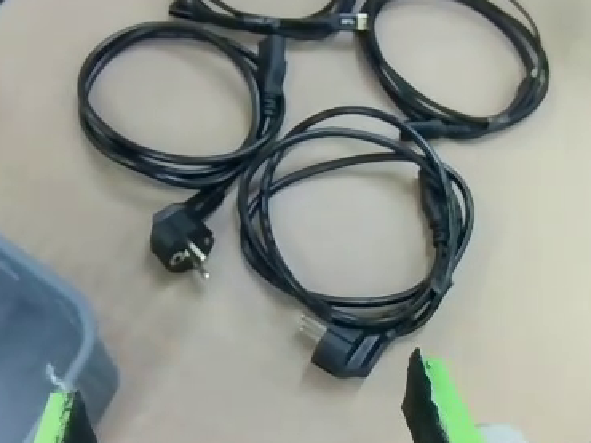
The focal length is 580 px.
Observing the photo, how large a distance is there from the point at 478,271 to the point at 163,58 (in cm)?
29.0

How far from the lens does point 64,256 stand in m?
0.37

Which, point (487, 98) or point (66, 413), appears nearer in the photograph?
point (66, 413)

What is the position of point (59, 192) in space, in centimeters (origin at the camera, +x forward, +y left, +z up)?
(38.9, 16.7, 2.1)

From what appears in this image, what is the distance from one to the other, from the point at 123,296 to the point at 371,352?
16.3 cm

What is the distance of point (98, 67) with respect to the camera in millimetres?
427

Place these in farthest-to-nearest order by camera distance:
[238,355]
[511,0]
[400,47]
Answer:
[511,0]
[400,47]
[238,355]

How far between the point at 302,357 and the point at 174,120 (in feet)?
0.64

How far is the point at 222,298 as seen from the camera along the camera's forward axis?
0.37m

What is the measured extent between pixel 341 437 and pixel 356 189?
0.17 m

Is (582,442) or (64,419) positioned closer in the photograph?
(64,419)

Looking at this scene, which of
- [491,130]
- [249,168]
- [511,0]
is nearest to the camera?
[249,168]

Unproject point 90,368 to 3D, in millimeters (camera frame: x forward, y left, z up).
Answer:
(247, 93, -67)

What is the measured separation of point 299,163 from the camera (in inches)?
16.45

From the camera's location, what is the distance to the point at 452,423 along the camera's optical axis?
4.54 inches

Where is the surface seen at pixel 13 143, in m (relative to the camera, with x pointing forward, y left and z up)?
(0.400, 0.212, 0.061)

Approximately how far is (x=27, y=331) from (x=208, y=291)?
0.406 feet

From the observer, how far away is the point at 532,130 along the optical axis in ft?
1.50

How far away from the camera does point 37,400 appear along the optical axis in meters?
0.33

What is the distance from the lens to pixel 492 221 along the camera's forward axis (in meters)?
0.42

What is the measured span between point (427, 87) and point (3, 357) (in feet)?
1.24

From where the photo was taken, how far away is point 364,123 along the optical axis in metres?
0.44

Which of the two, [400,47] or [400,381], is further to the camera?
[400,47]
